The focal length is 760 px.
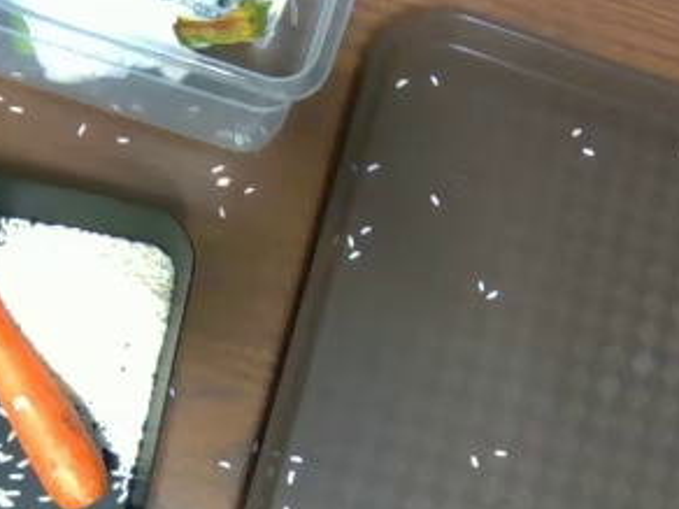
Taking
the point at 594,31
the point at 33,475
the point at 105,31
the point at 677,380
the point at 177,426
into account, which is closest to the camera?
the point at 105,31

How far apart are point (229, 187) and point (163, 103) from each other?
58 millimetres

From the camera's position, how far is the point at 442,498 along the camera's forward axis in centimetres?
38.7

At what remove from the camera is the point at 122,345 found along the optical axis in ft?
1.197

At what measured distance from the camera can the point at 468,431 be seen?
0.399 meters

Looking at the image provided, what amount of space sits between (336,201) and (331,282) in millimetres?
45

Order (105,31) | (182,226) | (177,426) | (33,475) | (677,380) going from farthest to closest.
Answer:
(677,380) > (182,226) > (177,426) > (33,475) > (105,31)

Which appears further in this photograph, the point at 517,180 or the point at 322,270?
the point at 517,180

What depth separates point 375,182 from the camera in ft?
1.380

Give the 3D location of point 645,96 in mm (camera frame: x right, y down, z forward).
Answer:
(176, -91, 473)

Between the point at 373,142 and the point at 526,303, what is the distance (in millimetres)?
121

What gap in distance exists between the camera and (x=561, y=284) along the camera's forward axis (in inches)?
16.96

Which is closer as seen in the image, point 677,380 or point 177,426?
point 177,426

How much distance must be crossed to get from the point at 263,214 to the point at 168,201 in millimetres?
51

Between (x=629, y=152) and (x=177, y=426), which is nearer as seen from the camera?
(x=177, y=426)

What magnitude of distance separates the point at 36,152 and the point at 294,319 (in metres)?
0.160

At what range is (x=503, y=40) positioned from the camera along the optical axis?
460 millimetres

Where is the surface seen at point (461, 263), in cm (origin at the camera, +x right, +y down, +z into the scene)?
(6.4, 0.6, 42.1)

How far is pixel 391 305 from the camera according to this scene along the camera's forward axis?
0.406 metres

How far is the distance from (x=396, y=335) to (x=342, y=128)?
0.117 metres

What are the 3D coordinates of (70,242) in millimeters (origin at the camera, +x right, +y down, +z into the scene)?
(-136, -6, 371)

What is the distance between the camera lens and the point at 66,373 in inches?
13.96

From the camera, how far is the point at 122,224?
37.5 centimetres
